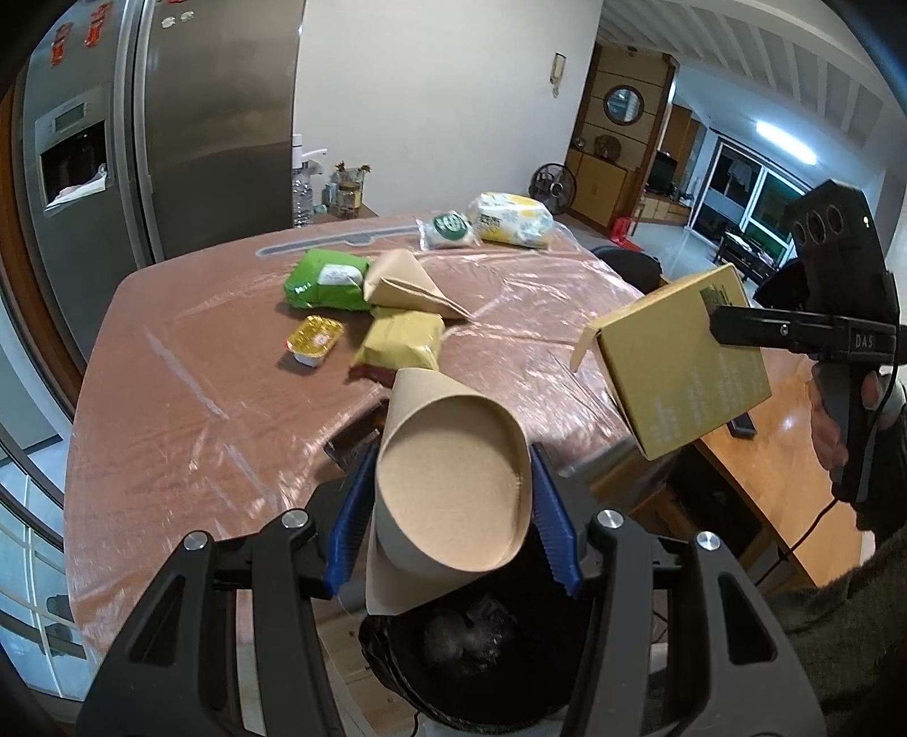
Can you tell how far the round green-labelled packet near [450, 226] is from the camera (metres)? 0.423 m
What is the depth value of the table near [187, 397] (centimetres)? 21.0 cm
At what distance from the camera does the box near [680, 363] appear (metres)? 0.138 m
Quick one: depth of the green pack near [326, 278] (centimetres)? 28.1 cm
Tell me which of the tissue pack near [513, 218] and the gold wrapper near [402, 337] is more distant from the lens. the tissue pack
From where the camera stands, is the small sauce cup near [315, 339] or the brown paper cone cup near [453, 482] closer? the brown paper cone cup
